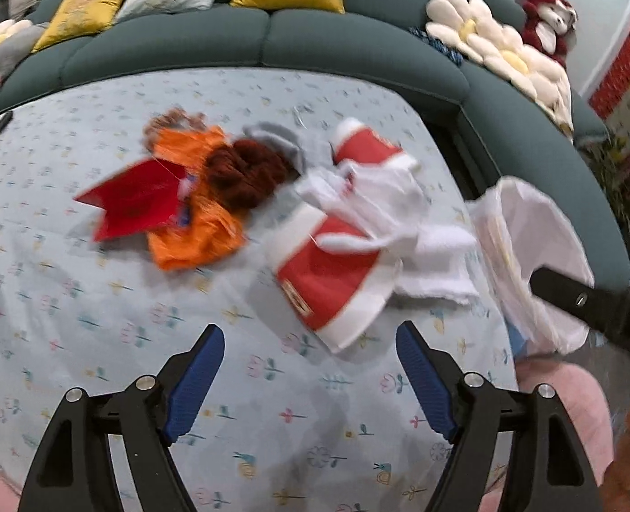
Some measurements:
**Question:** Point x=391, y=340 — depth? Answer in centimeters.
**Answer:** Roughly 20.5 centimeters from the viewpoint.

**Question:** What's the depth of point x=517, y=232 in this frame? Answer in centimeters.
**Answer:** Close to 38.4 centimeters.

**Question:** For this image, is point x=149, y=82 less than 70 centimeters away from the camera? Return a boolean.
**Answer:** True

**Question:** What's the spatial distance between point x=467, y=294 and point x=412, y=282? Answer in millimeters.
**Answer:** About 64 millimeters.

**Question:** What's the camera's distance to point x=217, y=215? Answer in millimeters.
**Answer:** Somewhere near 197 millimeters.

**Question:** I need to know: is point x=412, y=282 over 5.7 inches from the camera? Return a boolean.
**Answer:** True

